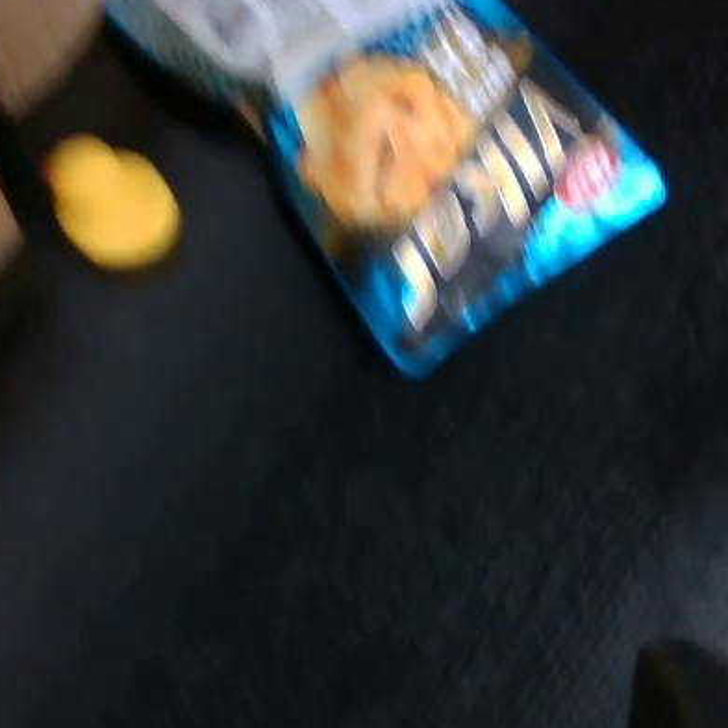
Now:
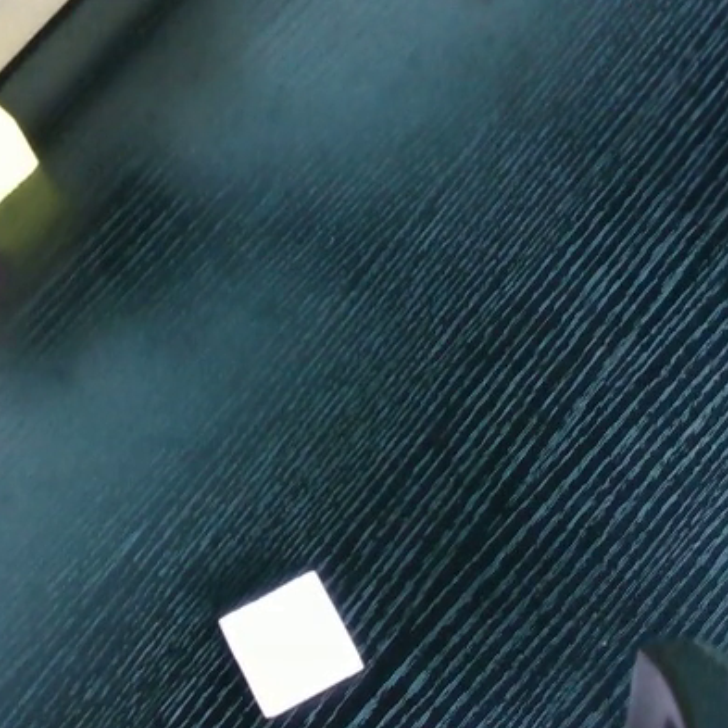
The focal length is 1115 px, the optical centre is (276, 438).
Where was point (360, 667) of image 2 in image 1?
out of view
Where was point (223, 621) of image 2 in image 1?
out of view
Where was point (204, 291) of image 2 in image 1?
[74, 664]
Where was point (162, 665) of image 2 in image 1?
out of view
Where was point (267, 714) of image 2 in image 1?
out of view
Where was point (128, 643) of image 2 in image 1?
out of view
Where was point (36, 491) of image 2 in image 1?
out of view
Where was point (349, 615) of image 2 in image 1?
out of view
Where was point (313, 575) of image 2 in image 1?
out of view
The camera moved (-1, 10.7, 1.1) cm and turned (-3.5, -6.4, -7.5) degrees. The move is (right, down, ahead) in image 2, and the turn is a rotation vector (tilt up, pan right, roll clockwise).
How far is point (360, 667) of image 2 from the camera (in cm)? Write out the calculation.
In image 1: out of view, so can't triangulate
Depth ≈ 38.0 cm
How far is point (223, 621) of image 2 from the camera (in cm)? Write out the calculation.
In image 1: out of view, so can't triangulate
Depth ≈ 38.6 cm
